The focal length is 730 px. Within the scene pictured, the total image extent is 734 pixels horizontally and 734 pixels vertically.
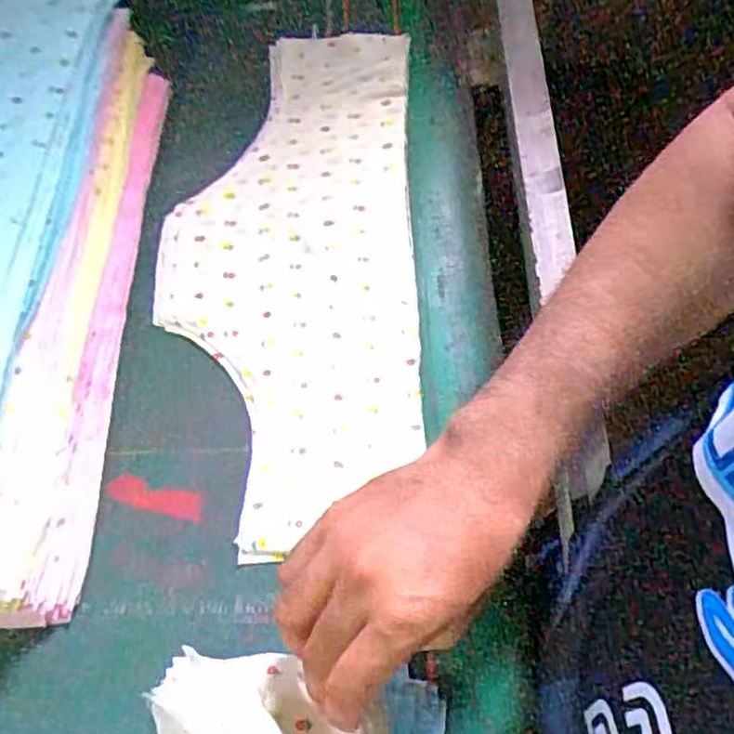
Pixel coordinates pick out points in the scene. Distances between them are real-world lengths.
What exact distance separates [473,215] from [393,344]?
140mm

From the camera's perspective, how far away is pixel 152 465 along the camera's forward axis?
51.8 cm

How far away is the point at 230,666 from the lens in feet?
1.34

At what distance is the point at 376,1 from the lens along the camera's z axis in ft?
2.13

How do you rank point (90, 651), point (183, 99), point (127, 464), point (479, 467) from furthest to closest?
point (183, 99), point (127, 464), point (90, 651), point (479, 467)

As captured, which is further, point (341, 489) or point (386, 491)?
point (341, 489)

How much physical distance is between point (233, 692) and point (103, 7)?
541mm

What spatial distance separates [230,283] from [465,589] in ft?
1.08

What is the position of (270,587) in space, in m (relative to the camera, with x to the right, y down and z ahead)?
(-0.061, 0.140, 0.465)

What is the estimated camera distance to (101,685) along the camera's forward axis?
0.45 metres

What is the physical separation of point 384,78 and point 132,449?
38.7 centimetres

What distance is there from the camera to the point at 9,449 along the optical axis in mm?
449

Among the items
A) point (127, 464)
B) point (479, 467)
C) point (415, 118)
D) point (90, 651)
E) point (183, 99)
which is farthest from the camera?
point (183, 99)

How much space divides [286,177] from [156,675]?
39.2 cm

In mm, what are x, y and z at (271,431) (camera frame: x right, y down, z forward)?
(-66, 45, 505)

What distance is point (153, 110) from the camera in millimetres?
676

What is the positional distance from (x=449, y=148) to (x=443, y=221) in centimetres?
7.6

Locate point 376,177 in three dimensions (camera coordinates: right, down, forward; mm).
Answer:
(8, -156, 604)

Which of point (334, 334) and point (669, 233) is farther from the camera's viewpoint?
point (334, 334)

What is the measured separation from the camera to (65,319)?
0.51 meters

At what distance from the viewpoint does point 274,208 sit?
60.4cm

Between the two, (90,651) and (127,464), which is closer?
(90,651)

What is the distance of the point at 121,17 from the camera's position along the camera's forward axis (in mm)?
632
